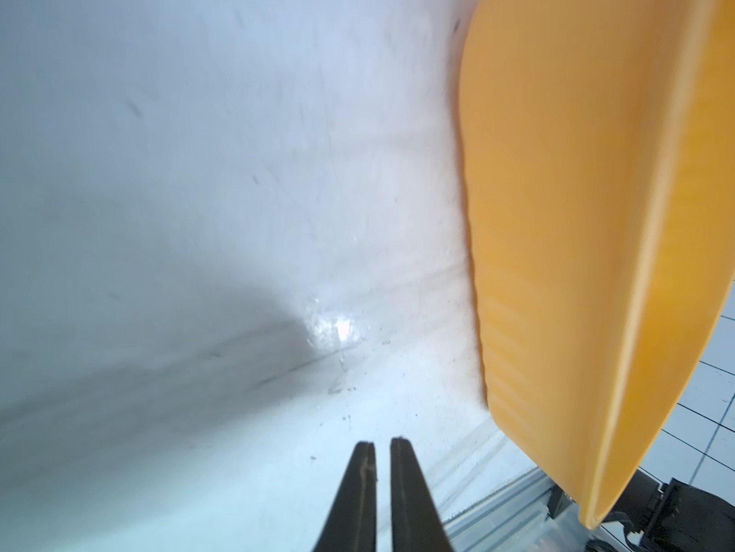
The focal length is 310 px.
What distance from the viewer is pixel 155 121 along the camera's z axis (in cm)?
6.1

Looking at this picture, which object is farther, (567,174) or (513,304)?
(513,304)

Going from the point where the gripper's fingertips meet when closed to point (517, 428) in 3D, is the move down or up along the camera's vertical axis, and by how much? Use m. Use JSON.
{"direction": "down", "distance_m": 0.025}

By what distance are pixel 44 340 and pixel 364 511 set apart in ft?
0.247

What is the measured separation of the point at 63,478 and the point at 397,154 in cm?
11.6

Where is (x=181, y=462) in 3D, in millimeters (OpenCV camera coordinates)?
(-54, 51, 90)

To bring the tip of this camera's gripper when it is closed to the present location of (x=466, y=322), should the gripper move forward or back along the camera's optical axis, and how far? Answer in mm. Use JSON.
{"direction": "forward", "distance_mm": 56}

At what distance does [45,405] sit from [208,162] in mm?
61

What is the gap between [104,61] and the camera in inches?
2.16

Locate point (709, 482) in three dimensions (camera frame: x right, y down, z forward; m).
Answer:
(0.613, 0.347, 0.549)

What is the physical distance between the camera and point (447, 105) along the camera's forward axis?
10.0cm

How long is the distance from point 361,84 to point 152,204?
5.7 cm

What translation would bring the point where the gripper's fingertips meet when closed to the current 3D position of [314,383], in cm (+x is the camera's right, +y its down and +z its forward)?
(-1.9, -1.4, 1.4)

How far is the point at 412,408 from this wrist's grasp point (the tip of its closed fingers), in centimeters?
6.0

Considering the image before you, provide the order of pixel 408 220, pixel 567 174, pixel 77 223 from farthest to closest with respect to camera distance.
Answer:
1. pixel 408 220
2. pixel 567 174
3. pixel 77 223

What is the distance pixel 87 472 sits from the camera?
77 mm

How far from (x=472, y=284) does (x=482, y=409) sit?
97 mm

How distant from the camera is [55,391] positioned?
67 millimetres

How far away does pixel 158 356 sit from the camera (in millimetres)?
77

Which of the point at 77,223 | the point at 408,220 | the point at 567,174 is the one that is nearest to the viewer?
the point at 77,223

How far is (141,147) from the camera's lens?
0.061 m

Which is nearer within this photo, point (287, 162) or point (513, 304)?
point (287, 162)

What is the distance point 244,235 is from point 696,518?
1.619 ft

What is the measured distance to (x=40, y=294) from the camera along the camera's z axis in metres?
0.061

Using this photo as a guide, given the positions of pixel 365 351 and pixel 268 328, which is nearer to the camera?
pixel 268 328

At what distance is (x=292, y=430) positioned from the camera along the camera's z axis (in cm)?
11.1

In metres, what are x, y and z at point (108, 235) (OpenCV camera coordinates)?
(-0.053, -0.008, 0.063)
